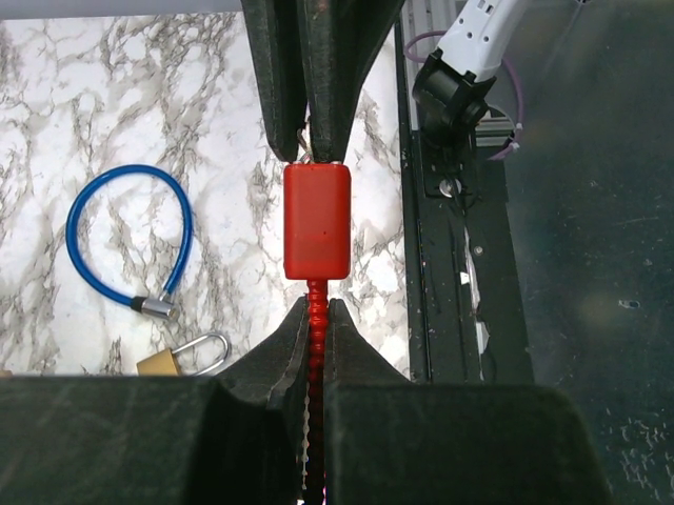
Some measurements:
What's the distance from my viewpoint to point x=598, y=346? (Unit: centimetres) 50.8 centimetres.
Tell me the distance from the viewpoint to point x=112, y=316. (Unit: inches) 21.6 inches.
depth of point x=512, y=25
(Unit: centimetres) 41.7 centimetres.
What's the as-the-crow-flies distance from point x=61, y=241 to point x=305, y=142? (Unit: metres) 0.604 metres.
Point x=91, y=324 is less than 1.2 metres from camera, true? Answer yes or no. Yes.
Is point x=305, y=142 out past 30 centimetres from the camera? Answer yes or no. No.
